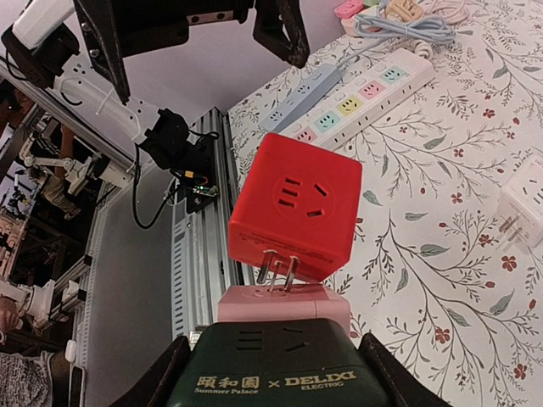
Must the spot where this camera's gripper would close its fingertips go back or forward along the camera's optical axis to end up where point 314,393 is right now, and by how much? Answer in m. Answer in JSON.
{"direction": "back", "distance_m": 0.037}

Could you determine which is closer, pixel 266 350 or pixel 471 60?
pixel 266 350

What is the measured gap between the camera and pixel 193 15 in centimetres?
17.3

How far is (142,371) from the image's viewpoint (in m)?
0.400

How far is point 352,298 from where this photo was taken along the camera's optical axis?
0.291 m

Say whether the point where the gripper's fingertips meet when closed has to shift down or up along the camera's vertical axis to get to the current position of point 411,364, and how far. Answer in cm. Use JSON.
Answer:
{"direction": "down", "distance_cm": 9.9}

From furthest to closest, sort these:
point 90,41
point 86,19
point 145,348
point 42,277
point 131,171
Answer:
point 42,277 > point 131,171 > point 145,348 > point 90,41 > point 86,19

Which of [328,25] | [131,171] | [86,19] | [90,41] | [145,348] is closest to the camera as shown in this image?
[86,19]

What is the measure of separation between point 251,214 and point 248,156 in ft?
1.309

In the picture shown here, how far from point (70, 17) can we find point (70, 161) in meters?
0.846

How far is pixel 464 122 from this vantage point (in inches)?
12.09

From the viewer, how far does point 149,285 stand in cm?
49.9

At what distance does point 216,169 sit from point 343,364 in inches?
20.05

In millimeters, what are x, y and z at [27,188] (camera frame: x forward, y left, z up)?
(2744, 3090, 172)

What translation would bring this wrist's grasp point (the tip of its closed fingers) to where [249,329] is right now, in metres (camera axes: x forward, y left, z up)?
(0.004, 0.009, 0.007)

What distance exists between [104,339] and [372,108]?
669mm

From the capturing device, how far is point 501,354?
0.577 feet

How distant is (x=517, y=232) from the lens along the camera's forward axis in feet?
0.705

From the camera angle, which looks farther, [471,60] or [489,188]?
[471,60]

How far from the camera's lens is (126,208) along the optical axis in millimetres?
723

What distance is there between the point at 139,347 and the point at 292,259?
44.7 cm

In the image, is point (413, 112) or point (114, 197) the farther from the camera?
point (114, 197)

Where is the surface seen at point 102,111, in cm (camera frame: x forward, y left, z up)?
(40.2, 27.9, 14.9)

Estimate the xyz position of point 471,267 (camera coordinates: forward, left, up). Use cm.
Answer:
(23.3, -19.5, -6.4)

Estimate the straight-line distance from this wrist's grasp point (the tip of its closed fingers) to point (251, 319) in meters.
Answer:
0.022

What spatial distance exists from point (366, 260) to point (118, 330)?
493 mm

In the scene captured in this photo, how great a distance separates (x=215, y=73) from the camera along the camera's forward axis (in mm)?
642
